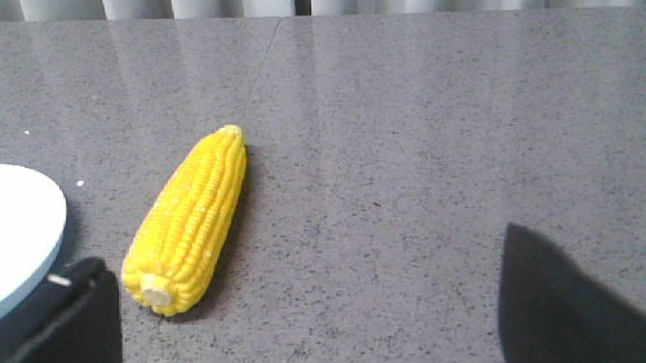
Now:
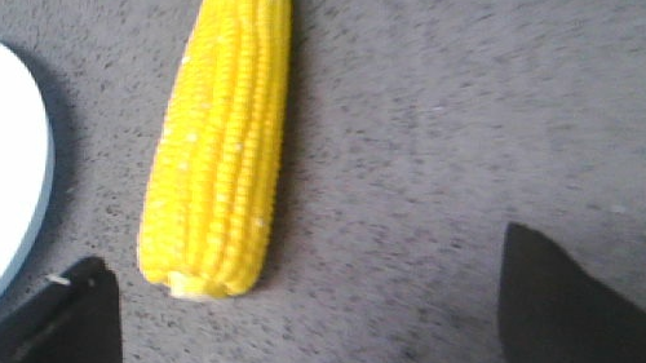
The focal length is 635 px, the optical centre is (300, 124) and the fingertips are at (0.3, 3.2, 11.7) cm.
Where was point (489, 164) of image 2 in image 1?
[364, 253]
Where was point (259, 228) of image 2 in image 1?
[208, 256]
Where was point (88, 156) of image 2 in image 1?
[85, 246]
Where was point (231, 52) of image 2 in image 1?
[208, 167]
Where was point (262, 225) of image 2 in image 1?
[211, 257]
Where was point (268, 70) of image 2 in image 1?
[228, 182]
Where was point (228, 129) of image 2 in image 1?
[199, 200]
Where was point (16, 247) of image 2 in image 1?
[21, 282]
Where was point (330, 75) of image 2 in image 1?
[266, 207]
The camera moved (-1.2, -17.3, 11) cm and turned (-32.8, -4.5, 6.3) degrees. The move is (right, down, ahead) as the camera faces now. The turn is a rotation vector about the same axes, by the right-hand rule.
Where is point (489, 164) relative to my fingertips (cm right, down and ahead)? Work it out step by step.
In image 1: (364, 253)
Lens distortion: small
With the camera's turn undone = (364, 253) rotated by (32.8, 4.5, -6.3) degrees = (415, -136)
Disparity in y = -136 − 164 = -300 px
Pixels from centre = -136 − 124 = -260 px
Depth = (focal length × move down − pixels from centre × move ahead) ÷ disparity = (635 × (-17.3) − (-260) × 11) ÷ (-300) = (-10985.5 − (-2860)) ÷ (-300) = -8125.5 ÷ (-300) = 27.1 cm
Right of the camera = (x − centre x) × depth ÷ focal length = (489 − 300) × 27.1 ÷ 635 = 8.1 cm
Down from the camera = (y − centre y) × depth ÷ focal length = (164 − 124) × 27.1 ÷ 635 = 1.7 cm
From the fingertips = (right, down, depth) − fingertips = (8.1, 1.7, 27.1) − (0.3, 3.2, 11.7) = (7.8, -1.5, 15.4) cm
Is that point where the fingertips would close? no
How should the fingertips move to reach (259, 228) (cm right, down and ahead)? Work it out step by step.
In image 1: (208, 256)
Lens distortion: small
With the camera's turn undone = (208, 256) rotated by (32.8, 4.5, -6.3) degrees = (251, -112)
Disparity in y = -112 − 228 = -340 px
Pixels from centre = -112 − 124 = -236 px
Depth = (focal length × move down − pixels from centre × move ahead) ÷ disparity = (635 × (-17.3) − (-236) × 11) ÷ (-340) = (-10985.5 − (-2596)) ÷ (-340) = -8389.5 ÷ (-340) = 24.7 cm
Right of the camera = (x − centre x) × depth ÷ focal length = (259 − 300) × 24.7 ÷ 635 = -1.6 cm
Down from the camera = (y − centre y) × depth ÷ focal length = (228 − 124) × 24.7 ÷ 635 = 4.0 cm
From the fingertips = (right, down, depth) − fingertips = (-1.6, 4.0, 24.7) − (0.3, 3.2, 11.7) = (-1.9, 0.8, 13.0) cm
Is that point where the fingertips would close? no
